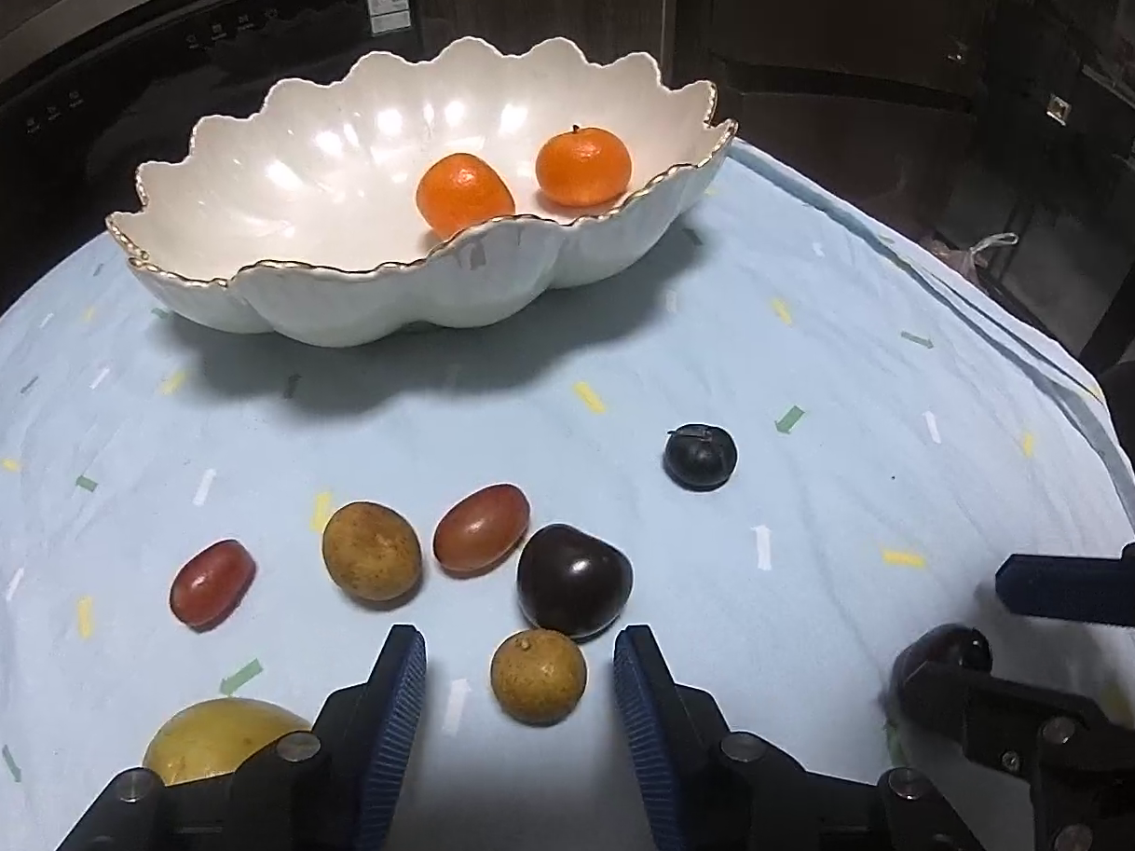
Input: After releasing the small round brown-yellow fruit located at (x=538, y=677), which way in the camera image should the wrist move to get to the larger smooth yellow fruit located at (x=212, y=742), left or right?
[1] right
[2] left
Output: [2] left
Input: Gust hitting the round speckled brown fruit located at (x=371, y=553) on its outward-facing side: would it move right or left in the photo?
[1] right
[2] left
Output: [1] right
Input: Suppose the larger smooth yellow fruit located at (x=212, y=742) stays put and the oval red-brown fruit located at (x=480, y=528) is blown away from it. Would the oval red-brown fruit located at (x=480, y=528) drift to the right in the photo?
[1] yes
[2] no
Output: [1] yes
